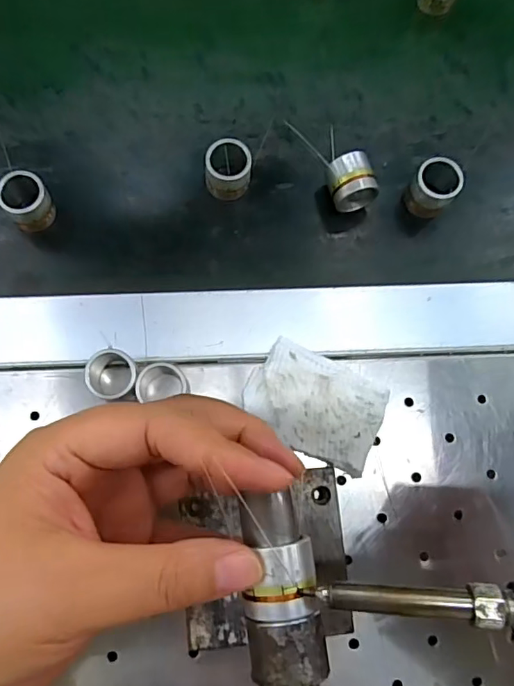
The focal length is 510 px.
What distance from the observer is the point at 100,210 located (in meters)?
0.300

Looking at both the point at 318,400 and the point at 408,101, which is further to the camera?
the point at 408,101

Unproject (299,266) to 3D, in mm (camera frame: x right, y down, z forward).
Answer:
(23, -43, 298)

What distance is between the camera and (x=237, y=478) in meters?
0.156

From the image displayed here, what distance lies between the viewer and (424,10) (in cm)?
34.6

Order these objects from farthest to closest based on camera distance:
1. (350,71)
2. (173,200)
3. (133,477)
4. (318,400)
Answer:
1. (350,71)
2. (173,200)
3. (318,400)
4. (133,477)

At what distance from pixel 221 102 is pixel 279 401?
0.189 m

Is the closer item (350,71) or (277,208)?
(277,208)

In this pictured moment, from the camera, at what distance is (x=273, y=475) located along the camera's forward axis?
0.158 m

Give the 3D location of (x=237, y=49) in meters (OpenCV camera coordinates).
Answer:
(-0.013, -0.182, 0.333)

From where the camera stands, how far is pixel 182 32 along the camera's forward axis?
0.334 m

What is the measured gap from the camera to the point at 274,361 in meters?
0.270

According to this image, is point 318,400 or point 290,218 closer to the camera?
point 318,400

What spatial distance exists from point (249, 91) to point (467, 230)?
0.156 metres

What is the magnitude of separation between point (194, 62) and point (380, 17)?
0.125 m

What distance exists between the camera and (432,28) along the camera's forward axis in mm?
351

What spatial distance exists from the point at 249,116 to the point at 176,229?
0.277 feet

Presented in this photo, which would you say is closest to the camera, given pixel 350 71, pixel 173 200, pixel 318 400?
pixel 318 400

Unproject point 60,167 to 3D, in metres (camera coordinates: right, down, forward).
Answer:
(-0.117, -0.103, 0.303)

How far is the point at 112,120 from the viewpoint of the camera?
31.4cm

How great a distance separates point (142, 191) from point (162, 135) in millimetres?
38

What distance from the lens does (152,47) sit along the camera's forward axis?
329 mm
